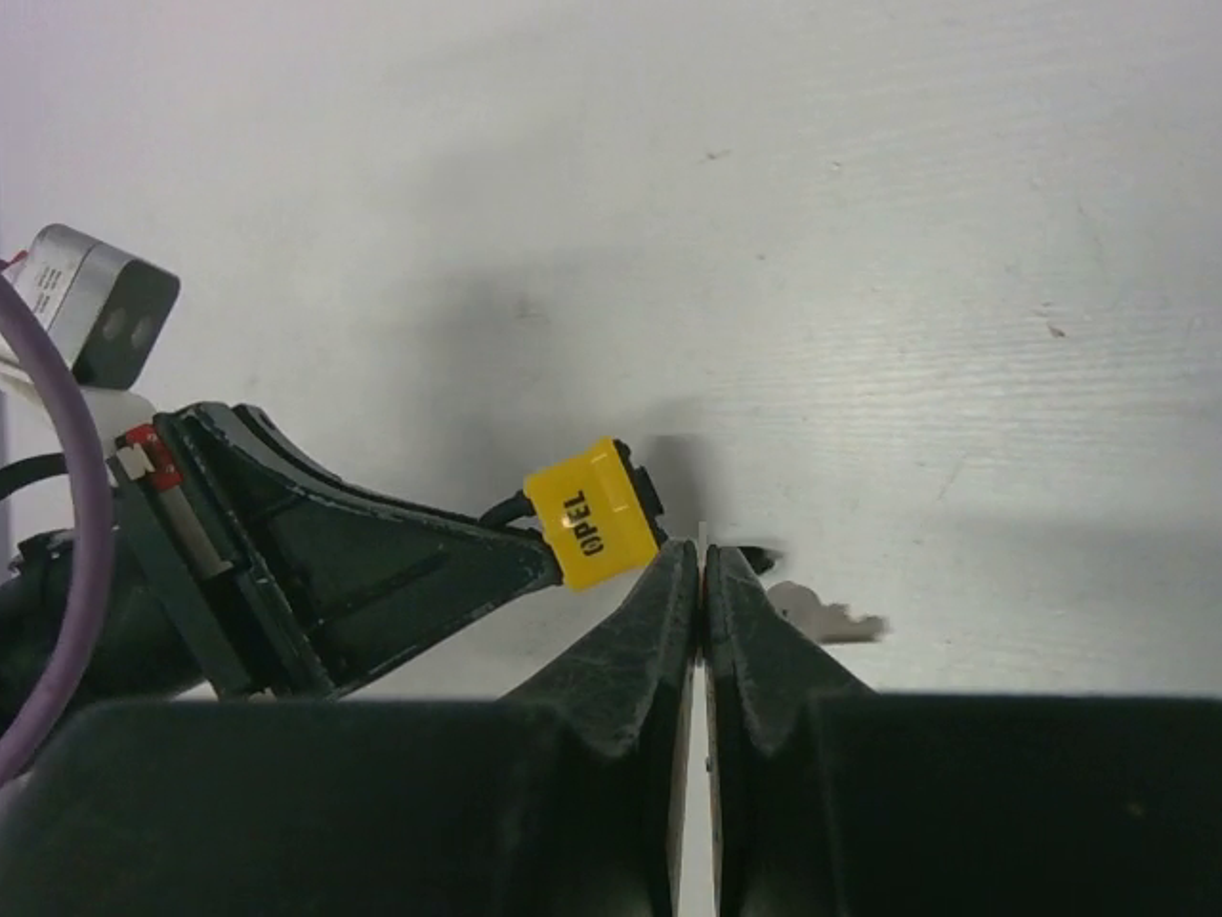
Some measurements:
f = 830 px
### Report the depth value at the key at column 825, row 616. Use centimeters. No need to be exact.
29 centimeters

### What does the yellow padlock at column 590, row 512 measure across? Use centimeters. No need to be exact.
3 centimeters

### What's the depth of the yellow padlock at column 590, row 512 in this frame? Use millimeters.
278 millimeters

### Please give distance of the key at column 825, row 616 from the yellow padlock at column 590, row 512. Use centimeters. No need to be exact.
9 centimeters

